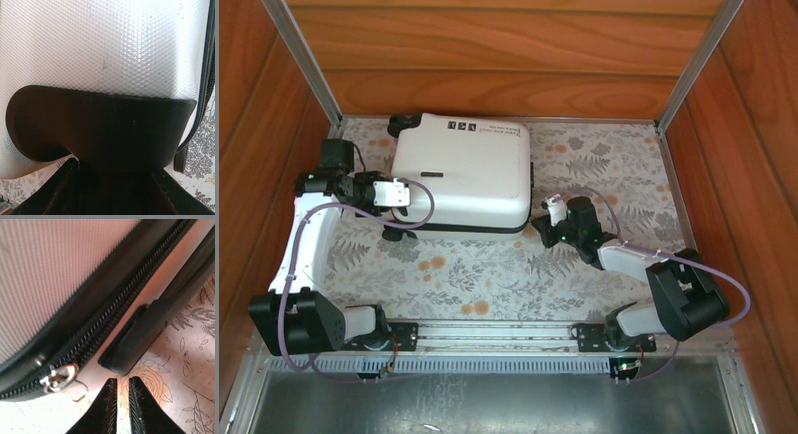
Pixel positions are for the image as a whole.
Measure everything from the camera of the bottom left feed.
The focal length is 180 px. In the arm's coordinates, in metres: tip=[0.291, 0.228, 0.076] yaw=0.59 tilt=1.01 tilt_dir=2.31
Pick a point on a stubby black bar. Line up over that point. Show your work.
Stubby black bar: pixel (141, 333)
Going straight down, the gripper lands at: (141, 401)
Error right in the picture ≈ 0.014 m
Error up in the picture ≈ 0.022 m
Picture right, in the arm's axes = (cos(yaw), sin(yaw)) = (cos(0.59), sin(0.59)) = (0.831, 0.556)
Picture up, in the arm's axes = (-sin(yaw), cos(yaw)) = (-0.556, 0.831)
Move = error right × picture right + error up × picture up = 0.014 × (0.831, 0.556) + 0.022 × (-0.556, 0.831) = (-0.001, 0.026) m
New position = tip + move = (0.291, 0.228) + (-0.001, 0.026) = (0.290, 0.254) m
Length of the move = √((-0.001)² + 0.026²) = 0.026 m
Already lined up (within 0.02 m)? 0.026 ≥ 0.02, so no
